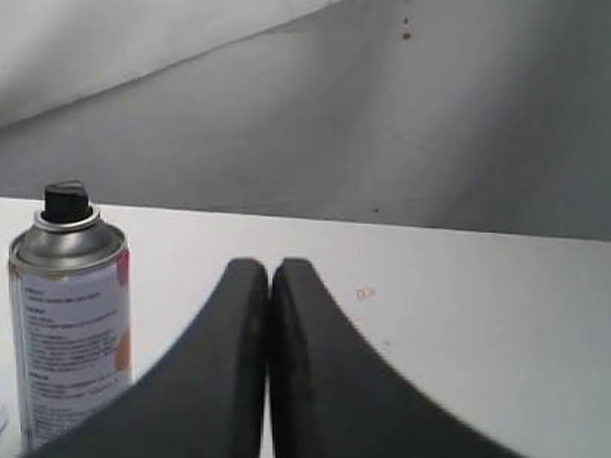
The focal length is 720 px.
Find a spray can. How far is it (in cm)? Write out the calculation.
Position in the image: (69, 312)
Endpoints: (12, 319), (129, 313)
Size in pixels = sqrt((129 - 12)^2 + (319 - 313)^2) = 117 px
Actual size ≈ 5.9 cm
Depth = focal length * actual size / size in pixels = 720 * 5.9 / 117 = 36.3 cm
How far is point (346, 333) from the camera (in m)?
0.092
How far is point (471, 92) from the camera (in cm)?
95.6
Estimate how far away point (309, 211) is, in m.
1.031
